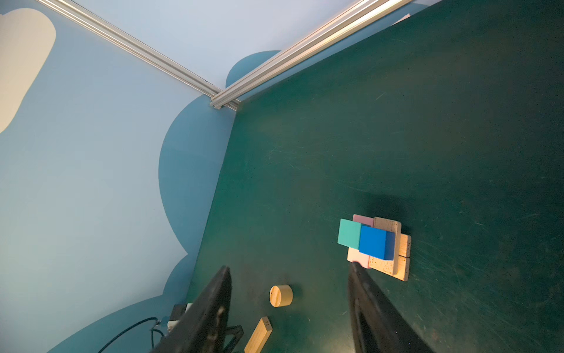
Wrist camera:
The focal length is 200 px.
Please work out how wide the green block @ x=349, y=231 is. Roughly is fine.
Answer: Approx. 3 cm.
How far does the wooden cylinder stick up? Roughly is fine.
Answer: Approx. 3 cm.
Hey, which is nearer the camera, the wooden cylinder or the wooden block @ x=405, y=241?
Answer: The wooden block.
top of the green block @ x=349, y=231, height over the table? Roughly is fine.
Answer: Approx. 6 cm.
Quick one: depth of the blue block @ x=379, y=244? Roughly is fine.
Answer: Approx. 22 cm.
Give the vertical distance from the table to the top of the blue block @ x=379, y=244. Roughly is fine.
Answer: Approx. 6 cm.
